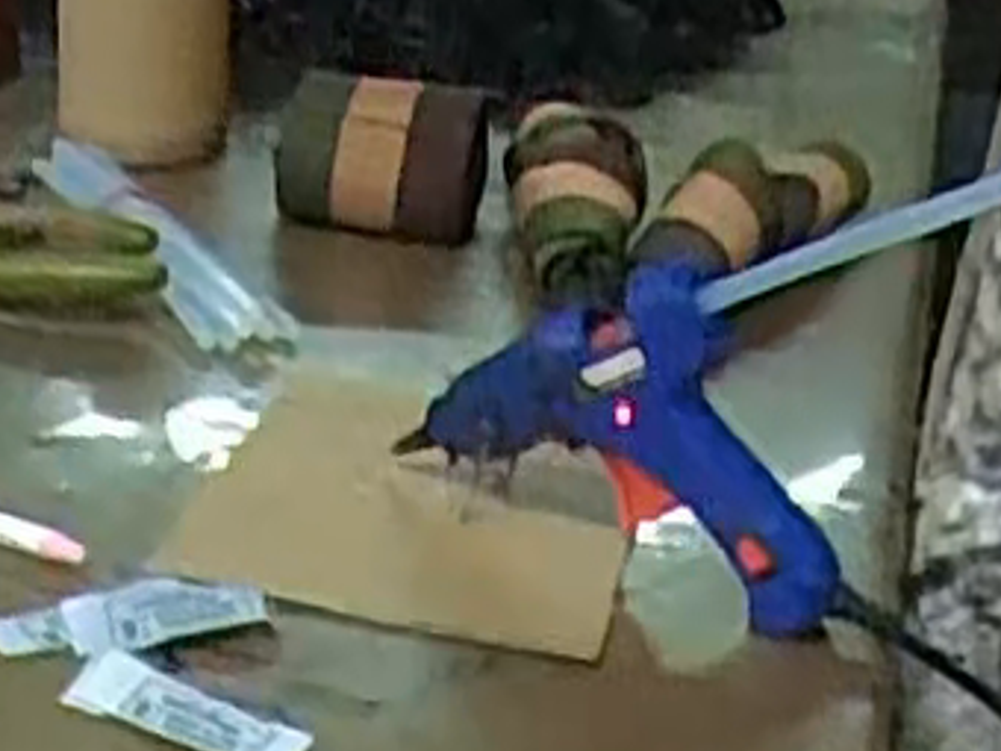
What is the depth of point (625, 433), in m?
0.536
